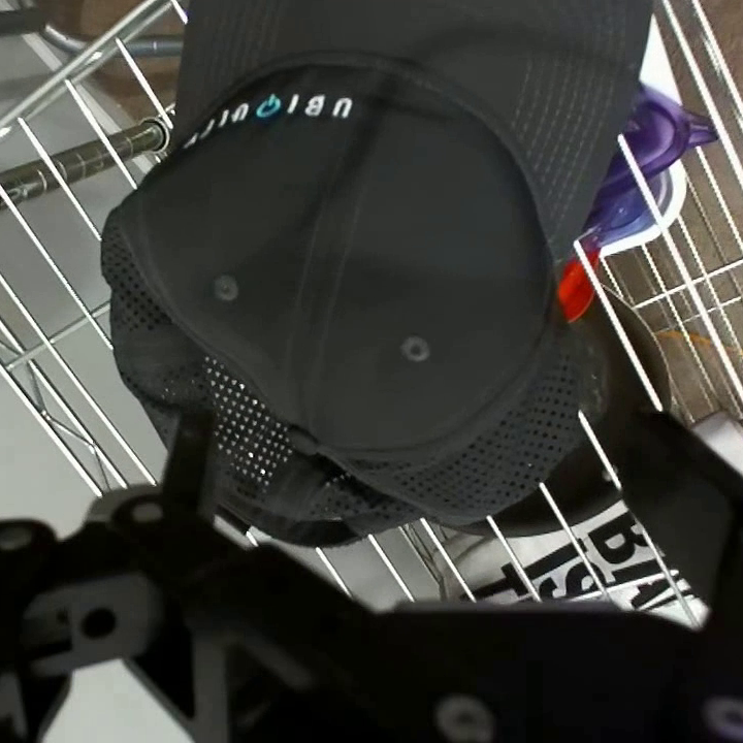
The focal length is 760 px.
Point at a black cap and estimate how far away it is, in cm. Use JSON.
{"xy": [341, 238], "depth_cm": 22.9}
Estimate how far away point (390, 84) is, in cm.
21.9
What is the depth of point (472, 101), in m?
0.217
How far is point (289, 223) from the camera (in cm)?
23.3
